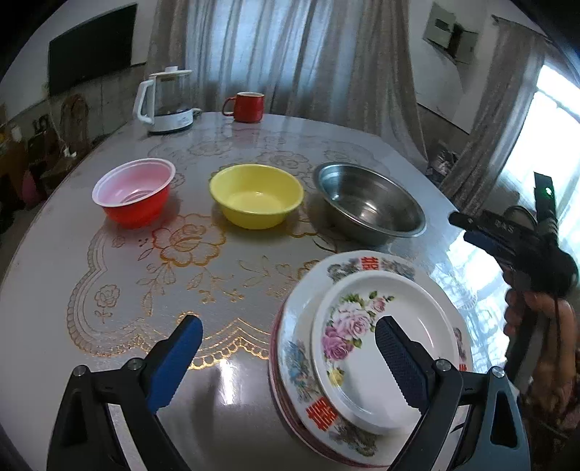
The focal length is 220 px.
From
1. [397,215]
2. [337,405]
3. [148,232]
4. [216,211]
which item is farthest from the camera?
[397,215]

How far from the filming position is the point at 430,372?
62mm

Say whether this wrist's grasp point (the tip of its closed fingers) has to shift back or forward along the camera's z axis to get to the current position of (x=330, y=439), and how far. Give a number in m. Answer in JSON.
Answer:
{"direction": "back", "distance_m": 0.030}

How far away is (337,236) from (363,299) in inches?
4.36

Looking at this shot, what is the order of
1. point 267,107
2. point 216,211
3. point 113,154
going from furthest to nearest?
point 267,107 → point 113,154 → point 216,211

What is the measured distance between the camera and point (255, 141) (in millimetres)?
468

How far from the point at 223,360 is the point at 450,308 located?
0.232 meters

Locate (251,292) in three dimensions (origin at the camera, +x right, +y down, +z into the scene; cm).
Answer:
(-3.6, 3.9, 21.1)

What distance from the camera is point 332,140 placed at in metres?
0.573

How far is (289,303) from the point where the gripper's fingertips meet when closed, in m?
0.033

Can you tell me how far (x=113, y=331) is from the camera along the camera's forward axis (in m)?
0.149

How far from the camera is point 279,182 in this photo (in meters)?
0.303

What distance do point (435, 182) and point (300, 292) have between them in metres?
2.706

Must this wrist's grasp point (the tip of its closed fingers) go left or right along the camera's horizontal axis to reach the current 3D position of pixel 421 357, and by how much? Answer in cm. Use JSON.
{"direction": "right", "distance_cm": 5.5}

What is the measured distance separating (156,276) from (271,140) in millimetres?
421

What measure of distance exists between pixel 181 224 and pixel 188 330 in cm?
19.2

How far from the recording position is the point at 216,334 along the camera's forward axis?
17.6 cm

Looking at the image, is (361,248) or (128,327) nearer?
(128,327)

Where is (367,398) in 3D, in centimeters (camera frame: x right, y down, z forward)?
(6.5, 11.9, 14.5)

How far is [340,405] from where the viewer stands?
0.392ft

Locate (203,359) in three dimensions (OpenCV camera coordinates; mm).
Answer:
(-69, 88, 158)

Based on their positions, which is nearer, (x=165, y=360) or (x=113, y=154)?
(x=165, y=360)

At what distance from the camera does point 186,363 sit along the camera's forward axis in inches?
3.47

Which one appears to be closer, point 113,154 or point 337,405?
point 337,405

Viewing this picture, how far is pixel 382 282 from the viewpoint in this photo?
20.7 centimetres

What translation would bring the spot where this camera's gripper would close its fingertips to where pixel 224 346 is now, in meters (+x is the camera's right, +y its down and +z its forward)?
(-0.054, 0.044, 0.040)

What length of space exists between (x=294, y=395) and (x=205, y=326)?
99 millimetres
